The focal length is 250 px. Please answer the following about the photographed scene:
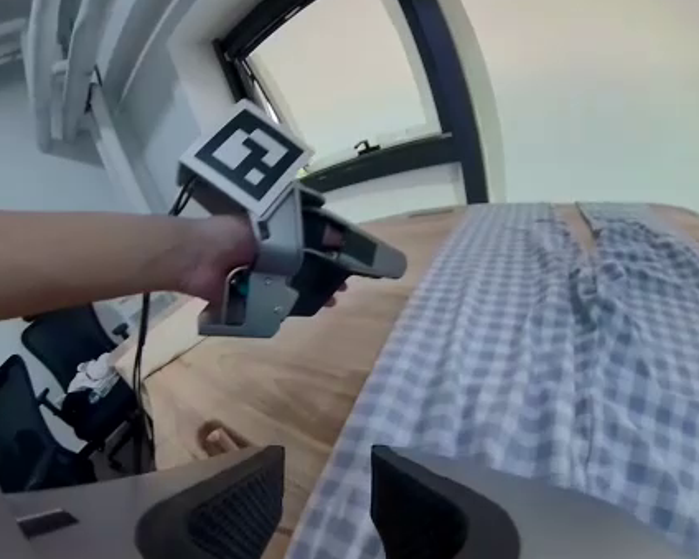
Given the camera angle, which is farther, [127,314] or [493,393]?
[127,314]

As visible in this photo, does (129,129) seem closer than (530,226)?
No

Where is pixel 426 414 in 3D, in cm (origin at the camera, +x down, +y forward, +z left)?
(9.6, 16.1, -5.8)

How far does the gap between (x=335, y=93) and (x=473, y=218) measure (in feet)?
3.140

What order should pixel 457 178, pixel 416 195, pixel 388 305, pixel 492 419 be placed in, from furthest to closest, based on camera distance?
pixel 416 195, pixel 457 178, pixel 388 305, pixel 492 419

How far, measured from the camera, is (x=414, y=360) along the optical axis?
21.4cm

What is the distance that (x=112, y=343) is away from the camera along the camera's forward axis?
3.731 ft

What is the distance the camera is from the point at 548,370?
0.160 metres

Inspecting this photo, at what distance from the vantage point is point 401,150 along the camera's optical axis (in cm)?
94.0

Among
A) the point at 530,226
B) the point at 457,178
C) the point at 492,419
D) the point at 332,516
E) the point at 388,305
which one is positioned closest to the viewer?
the point at 332,516

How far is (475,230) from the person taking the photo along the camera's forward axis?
18.29 inches

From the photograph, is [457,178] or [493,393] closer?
[493,393]

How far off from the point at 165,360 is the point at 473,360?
1.511ft

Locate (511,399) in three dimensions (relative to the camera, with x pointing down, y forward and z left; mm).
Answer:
(81, 149, -119)

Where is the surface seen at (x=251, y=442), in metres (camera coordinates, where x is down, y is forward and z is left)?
(0.138, 0.173, 0.083)

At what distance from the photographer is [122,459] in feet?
2.685

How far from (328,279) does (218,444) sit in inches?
7.28

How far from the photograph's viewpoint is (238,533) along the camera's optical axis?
0.054 m

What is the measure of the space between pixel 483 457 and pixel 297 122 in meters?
1.491

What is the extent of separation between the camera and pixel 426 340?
234 mm

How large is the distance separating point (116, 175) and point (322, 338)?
5.862 feet

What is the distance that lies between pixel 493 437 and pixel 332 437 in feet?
0.377

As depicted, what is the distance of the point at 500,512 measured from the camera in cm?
4.3
